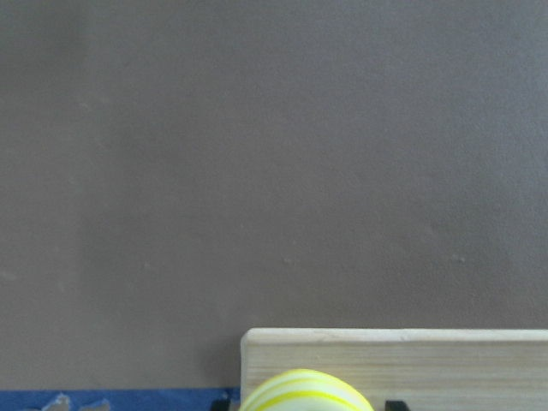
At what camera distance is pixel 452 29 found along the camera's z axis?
18.9cm

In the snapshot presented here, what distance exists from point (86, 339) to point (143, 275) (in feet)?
0.13

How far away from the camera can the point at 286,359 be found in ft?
0.53

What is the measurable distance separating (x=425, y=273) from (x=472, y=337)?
32 millimetres

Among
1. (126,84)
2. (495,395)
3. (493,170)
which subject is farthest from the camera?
(126,84)

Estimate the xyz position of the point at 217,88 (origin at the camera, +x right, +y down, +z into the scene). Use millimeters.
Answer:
(-28, -57, 197)

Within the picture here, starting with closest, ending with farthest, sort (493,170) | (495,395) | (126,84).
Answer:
(495,395)
(493,170)
(126,84)

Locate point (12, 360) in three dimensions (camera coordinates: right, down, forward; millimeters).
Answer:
(-125, 75, 188)

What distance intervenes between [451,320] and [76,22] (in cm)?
23.7

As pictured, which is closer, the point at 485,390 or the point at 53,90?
the point at 485,390

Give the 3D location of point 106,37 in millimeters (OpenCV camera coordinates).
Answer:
(-88, -87, 206)

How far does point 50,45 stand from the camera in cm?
20.8

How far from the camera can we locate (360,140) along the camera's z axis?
187mm

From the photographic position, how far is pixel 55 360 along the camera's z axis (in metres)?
0.19

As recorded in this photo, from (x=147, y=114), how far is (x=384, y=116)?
0.12m

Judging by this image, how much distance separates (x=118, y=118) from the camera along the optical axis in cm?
19.9

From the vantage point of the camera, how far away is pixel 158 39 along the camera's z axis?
0.666 feet

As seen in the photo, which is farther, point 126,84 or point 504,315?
point 126,84

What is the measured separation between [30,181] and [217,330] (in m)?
0.12

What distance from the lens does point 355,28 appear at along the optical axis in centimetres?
19.4

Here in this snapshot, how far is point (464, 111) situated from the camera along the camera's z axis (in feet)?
0.60

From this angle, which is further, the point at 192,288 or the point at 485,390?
the point at 192,288

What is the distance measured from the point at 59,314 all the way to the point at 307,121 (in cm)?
15.1
